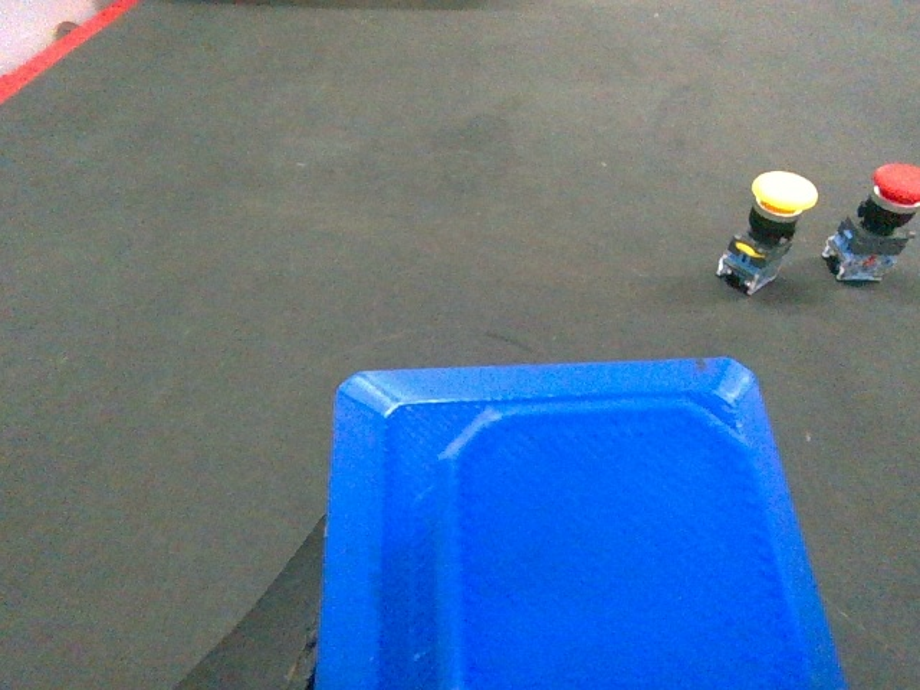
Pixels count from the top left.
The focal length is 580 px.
Is it the blue bin or the yellow-capped push button near 784,193 that's farther from the camera? -> the yellow-capped push button
Do you know how wide the yellow-capped push button near 784,193 is in meters? -> around 0.039 meters
